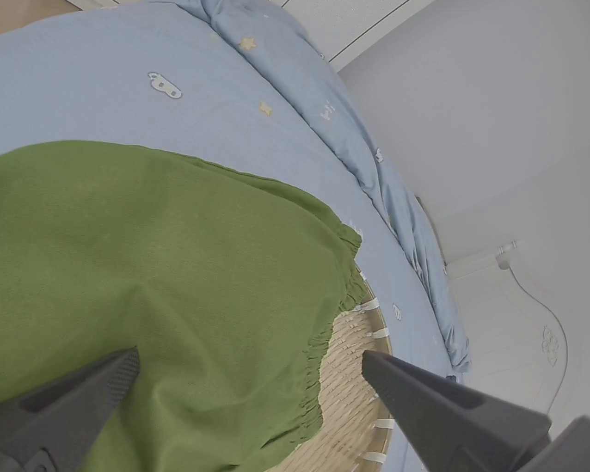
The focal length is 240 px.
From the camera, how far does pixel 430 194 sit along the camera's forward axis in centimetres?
184.6

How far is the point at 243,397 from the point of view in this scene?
0.100 meters

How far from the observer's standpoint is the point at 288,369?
0.125 metres

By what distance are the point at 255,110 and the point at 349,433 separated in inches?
17.67

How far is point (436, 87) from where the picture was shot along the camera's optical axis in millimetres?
1272

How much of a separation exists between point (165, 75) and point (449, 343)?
1.242m

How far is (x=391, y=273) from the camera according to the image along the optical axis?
592mm

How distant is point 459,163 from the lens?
161.5 cm

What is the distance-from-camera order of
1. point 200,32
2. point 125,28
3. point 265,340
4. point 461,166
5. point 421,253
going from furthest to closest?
point 461,166
point 421,253
point 200,32
point 125,28
point 265,340

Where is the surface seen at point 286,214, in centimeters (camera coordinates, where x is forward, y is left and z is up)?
(13.9, 0.5, 1.2)

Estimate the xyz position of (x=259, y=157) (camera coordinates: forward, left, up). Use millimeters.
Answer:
(327, 48, 112)

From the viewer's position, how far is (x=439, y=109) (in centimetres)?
136.9

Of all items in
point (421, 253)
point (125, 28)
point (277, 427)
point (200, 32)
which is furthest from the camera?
point (421, 253)

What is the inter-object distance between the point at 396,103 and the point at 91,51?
163.7 cm

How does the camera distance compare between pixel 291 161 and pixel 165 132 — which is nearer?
pixel 165 132

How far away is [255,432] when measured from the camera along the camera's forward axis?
11.1 centimetres

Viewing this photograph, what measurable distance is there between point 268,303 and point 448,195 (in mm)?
2165

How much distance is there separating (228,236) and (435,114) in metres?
1.792

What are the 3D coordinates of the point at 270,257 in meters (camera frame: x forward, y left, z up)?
(0.121, 0.012, -0.011)

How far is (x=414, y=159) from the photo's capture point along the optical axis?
1657mm

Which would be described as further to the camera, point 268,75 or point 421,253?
point 421,253

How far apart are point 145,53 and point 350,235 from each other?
13.36 inches
